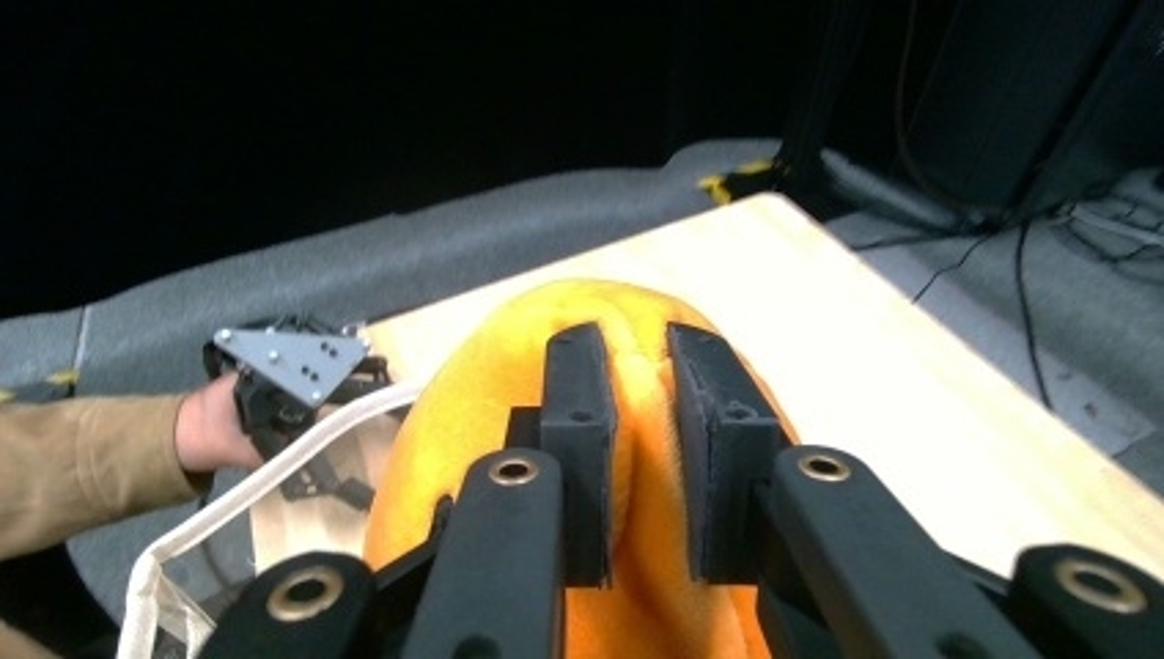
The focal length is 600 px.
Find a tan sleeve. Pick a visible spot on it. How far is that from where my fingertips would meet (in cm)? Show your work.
Where the fingertips would meet: at (628, 364), depth ≈ 11.2 cm
Tan sleeve: at (91, 470), depth ≈ 39.0 cm
Forward = object depth - fingertip depth = 39.0 - 11.2 = 27.8 cm
Right of the fingertips ≈ -33.1 cm
Down from the fingertips ≈ 8.7 cm
Total distance = sqrt(forward^2 + right^2 + down^2) = sqrt(27.8^2 + (-33.1)^2 + 8.7^2) = 44.1 cm
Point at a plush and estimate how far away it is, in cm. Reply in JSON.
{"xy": [668, 616], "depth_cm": 8.4}
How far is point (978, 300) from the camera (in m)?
1.469
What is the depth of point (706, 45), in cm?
179.2
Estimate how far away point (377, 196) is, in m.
1.679
